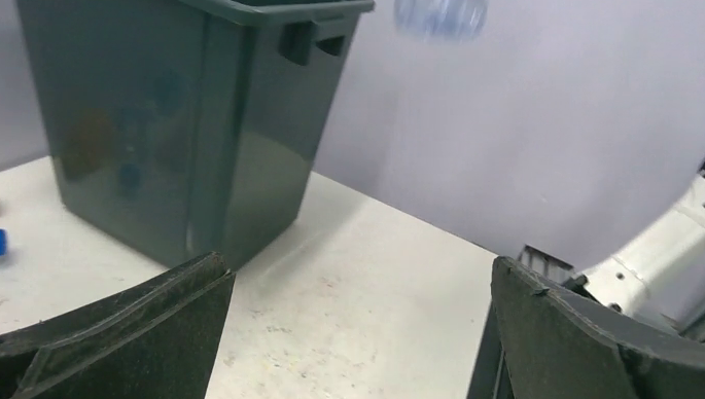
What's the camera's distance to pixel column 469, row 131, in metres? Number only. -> 0.770
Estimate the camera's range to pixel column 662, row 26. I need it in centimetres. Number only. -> 60.2
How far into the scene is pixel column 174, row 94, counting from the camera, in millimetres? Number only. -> 419
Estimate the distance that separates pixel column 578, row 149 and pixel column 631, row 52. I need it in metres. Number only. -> 0.159
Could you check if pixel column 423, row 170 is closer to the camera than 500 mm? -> No
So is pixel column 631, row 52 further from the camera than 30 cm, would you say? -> Yes
